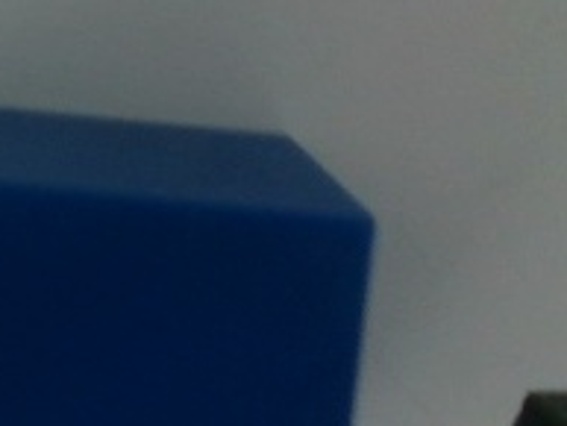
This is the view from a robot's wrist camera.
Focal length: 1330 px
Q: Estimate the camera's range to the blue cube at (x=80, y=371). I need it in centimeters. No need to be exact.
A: 14 cm.
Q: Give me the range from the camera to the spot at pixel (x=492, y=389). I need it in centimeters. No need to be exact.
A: 19 cm.
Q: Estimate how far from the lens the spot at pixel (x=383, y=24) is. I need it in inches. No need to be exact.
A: 7 in.
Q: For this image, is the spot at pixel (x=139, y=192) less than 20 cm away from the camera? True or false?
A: True.
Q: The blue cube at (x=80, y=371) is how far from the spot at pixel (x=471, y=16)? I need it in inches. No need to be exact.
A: 3 in.
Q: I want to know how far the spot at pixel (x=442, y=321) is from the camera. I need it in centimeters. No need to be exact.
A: 19 cm.
